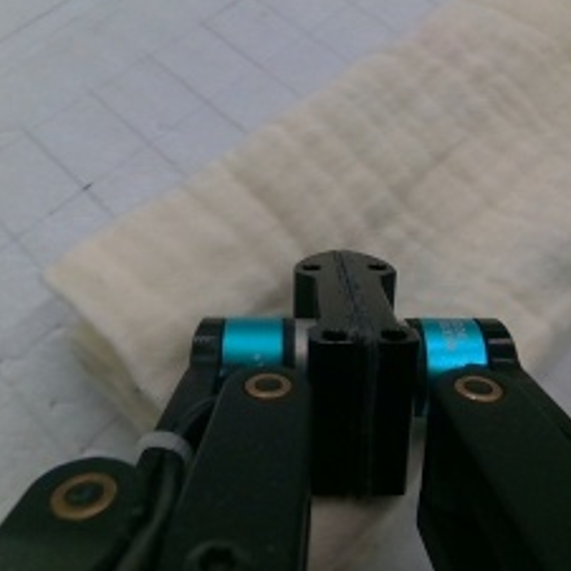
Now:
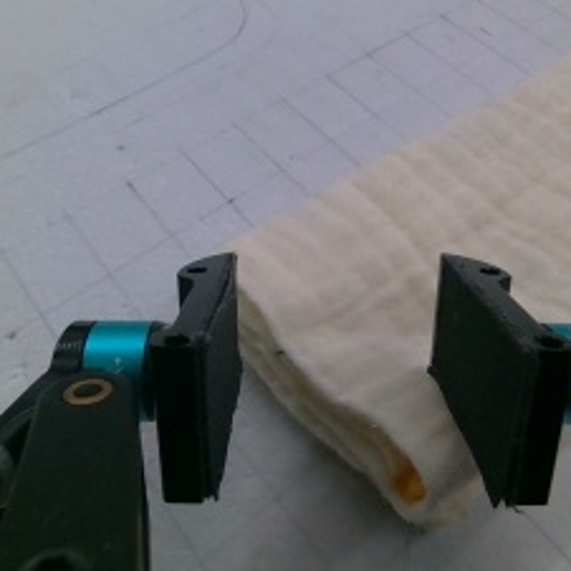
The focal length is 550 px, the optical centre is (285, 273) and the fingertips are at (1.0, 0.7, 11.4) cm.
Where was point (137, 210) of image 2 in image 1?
out of view
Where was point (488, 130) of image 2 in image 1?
[390, 87]
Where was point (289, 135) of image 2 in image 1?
[157, 99]
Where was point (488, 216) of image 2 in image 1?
[388, 205]
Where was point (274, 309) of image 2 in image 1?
[130, 341]
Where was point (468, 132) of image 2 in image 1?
[367, 90]
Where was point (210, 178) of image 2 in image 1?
[62, 161]
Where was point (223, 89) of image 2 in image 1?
[76, 48]
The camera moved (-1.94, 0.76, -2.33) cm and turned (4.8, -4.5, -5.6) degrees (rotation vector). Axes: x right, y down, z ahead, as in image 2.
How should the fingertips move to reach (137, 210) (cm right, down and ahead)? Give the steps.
In image 1: out of view, so can't triangulate
Depth ≈ 15.6 cm
Right of the camera = (x - centre x) · depth / focal length = (137 - 285) · 15.6 / 550 = -4.2 cm
Down from the camera = (y - centre y) · depth / focal length = (210 - 273) · 15.6 / 550 = -1.8 cm
Offset = (right, down, depth) - fingertips = (-4.2, -1.8, 15.6) - (1.0, 0.7, 11.4) = (-5.2, -2.5, 4.2) cm
Would the fingertips close on that exact spot? no
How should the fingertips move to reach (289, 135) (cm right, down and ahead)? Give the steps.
In image 1: (157, 99)
Lens distortion: small
Corrected for the turn = (157, 99) rotated by (-4.8, 4.5, 5.6) degrees = (219, 141)
Disparity in x = 219 - 289 = -70 px
Pixels from centre = 219 - 285 = -66 px
Depth = (focal length · move right - pixels from centre · move ahead) / disparity = (550 · (-1.94) - (-66) · (-2.33)) / (-70) = (-1067 - 153.78) / (-70) = -1220.78 / (-70) = 17.4 cm
Right of the camera = (x - centre x) · depth / focal length = (289 - 285) · 17.4 / 550 = 0.1 cm
Down from the camera = (y - centre y) · depth / focal length = (135 - 273) · 17.4 / 550 = -4.4 cm
Offset = (right, down, depth) - fingertips = (0.1, -4.4, 17.4) - (1.0, 0.7, 11.4) = (-0.9, -5.1, 6.0) cm
Would the fingertips close on that exact spot? no
